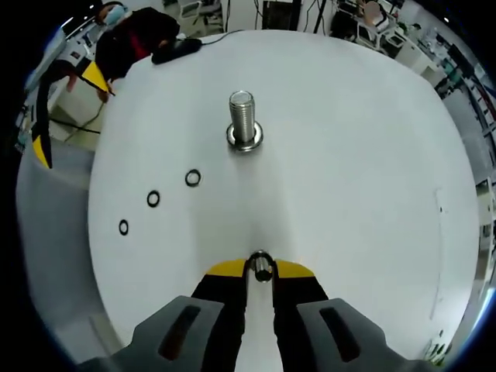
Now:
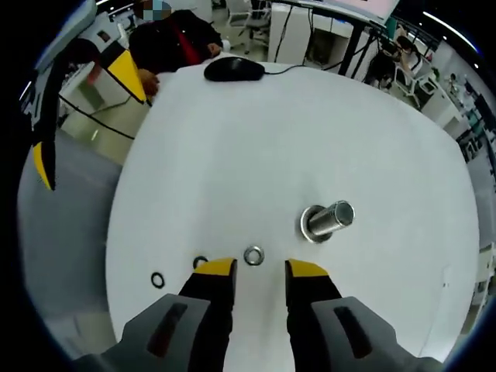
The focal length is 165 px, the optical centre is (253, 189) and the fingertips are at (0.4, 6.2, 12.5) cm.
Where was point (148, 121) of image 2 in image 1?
[111, 117]
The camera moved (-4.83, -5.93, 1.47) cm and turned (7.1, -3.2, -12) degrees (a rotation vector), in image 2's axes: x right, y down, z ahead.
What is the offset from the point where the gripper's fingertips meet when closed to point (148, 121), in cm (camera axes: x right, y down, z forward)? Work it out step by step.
Match in image 1: (111, 117)
Lens distortion: too large to triangulate
Depth by eye ~ 21.3 cm
Right of the camera ~ -17.3 cm
Down from the camera ~ -11.3 cm
From the fingertips = (right, down, depth) - fingertips = (-17.3, -11.3, 21.3) - (0.4, 6.2, 12.5) = (-17.7, -17.5, 8.8) cm
Between the fingers? no
